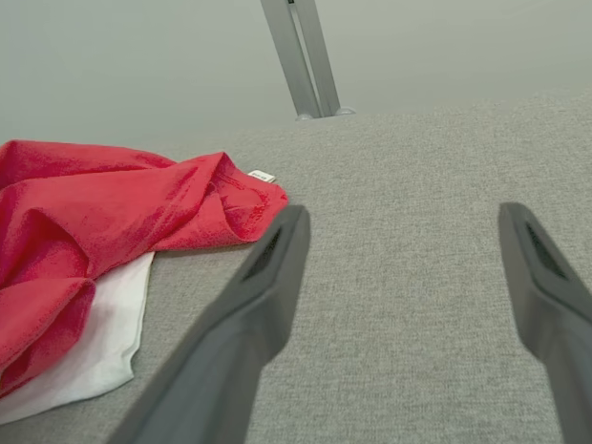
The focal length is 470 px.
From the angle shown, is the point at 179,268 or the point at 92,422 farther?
the point at 179,268

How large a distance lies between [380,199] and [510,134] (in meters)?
0.120

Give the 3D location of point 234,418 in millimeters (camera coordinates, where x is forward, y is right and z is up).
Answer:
(72, -8, -28)

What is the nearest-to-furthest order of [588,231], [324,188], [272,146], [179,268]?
[588,231]
[179,268]
[324,188]
[272,146]

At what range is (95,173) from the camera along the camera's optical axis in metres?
0.348

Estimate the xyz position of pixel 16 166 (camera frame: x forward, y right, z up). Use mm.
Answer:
(325, -173, 36)

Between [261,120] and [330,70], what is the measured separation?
0.505 feet

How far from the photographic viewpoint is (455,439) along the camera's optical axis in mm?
176

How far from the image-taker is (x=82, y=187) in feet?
1.025

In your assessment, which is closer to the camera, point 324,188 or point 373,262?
point 373,262

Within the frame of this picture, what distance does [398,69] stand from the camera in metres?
0.704

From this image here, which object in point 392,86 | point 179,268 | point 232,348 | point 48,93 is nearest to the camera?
point 232,348

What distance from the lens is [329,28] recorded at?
2.276ft

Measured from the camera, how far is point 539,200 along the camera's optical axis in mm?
257

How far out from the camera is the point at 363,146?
1.220ft

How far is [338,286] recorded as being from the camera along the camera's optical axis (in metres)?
0.251

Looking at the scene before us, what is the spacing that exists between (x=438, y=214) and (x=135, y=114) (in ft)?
2.325

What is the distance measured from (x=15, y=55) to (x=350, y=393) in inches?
34.05

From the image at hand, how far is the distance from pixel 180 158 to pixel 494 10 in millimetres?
486

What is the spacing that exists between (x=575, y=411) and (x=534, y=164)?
25.9cm

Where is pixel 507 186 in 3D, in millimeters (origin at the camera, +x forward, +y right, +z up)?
(276, 131, 21)

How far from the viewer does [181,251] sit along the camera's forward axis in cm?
31.3

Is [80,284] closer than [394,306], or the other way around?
[394,306]
